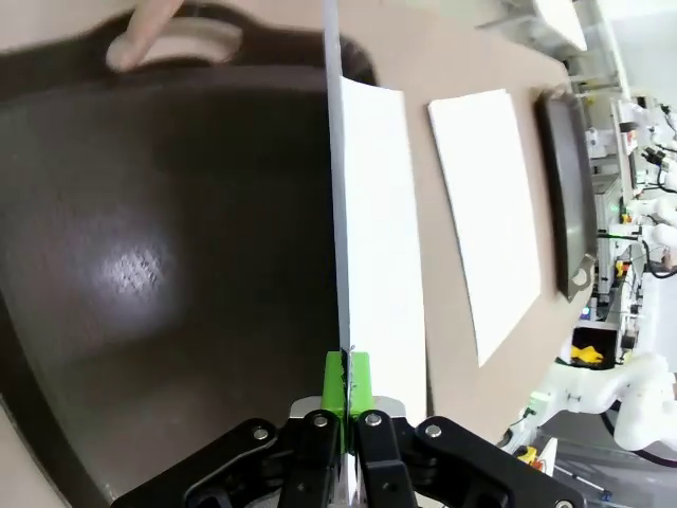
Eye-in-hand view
(1) what is distance of the spot at x=242, y=54 to the camera
I need it in millimeters.
Solution: 215 millimetres.
(2) Estimate depth: the spot at x=206, y=313. I need it in millimeters.
Solution: 214 millimetres.
(3) From the camera's point of view, is the spot at x=421, y=20 more than 500 millimetres away? Write 1 for yes and 0 for no.
Solution: 0
(4) I'd like the distance from the camera to the spot at x=101, y=53. I need it in millimeters.
Solution: 154 millimetres.
